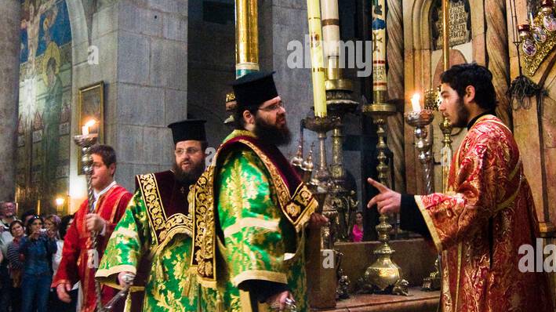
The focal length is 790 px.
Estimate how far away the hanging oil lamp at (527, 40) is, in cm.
734.8
